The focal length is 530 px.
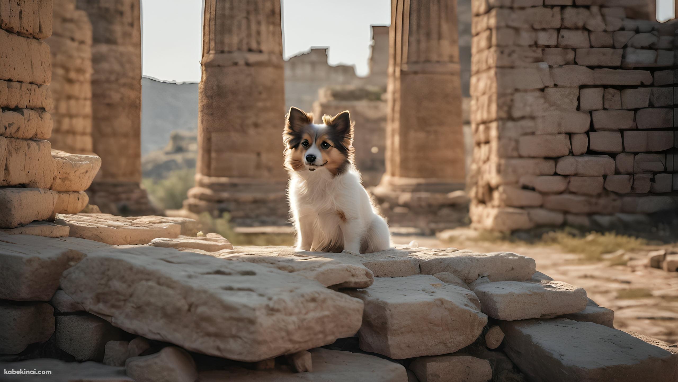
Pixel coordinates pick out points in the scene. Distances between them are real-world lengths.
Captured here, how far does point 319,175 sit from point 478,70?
6.56 m

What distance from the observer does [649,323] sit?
4668 mm

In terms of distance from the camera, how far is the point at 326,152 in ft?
12.8

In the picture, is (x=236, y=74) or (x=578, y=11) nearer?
(x=578, y=11)

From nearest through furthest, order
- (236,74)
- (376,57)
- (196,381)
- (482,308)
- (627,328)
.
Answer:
(196,381)
(482,308)
(627,328)
(236,74)
(376,57)

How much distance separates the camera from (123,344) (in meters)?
2.96

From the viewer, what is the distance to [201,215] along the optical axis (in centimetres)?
1088

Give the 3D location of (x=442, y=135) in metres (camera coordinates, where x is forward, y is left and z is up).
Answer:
(12.62, -2.47, 1.31)

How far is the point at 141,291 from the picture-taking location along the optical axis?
9.23ft

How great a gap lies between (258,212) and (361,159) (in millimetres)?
10634

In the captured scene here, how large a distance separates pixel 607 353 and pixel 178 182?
14.9m

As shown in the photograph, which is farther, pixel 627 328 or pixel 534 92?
pixel 534 92

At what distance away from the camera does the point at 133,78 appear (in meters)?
12.3

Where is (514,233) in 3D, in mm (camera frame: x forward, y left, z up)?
(9070, -3005, -727)

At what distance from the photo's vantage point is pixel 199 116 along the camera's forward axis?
1132cm

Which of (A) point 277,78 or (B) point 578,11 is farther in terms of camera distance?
(A) point 277,78

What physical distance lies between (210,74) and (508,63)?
19.9 ft

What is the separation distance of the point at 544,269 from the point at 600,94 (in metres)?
3.76

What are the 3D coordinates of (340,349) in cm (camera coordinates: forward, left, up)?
(350, -1, -104)

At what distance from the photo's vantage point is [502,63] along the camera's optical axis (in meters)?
9.00

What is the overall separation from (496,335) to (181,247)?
7.91 feet

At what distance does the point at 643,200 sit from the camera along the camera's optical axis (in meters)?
8.70

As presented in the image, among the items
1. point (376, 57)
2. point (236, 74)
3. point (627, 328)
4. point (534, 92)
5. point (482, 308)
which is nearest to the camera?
point (482, 308)
